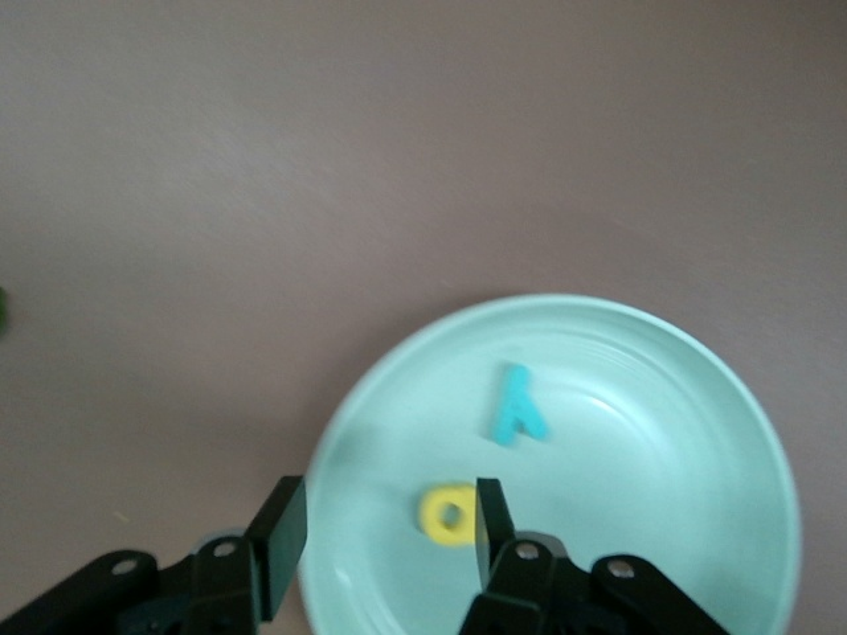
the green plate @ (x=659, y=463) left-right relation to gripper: right
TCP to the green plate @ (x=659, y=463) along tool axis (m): 0.052
